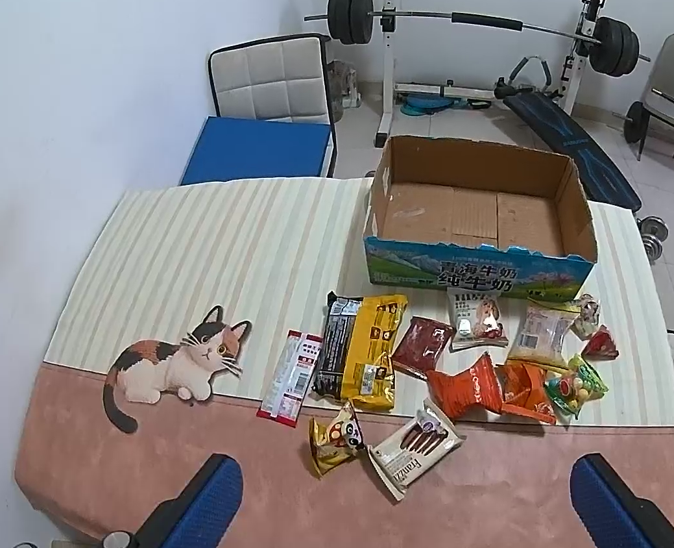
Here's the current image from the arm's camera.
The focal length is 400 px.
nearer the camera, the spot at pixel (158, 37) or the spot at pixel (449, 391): The spot at pixel (449, 391)
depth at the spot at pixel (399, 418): 504 millimetres
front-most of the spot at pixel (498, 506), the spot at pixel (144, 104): The spot at pixel (498, 506)
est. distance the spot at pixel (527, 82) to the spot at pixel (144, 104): 2007 millimetres
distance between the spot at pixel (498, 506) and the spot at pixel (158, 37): 1301 millimetres
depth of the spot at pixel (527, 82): 1957 millimetres
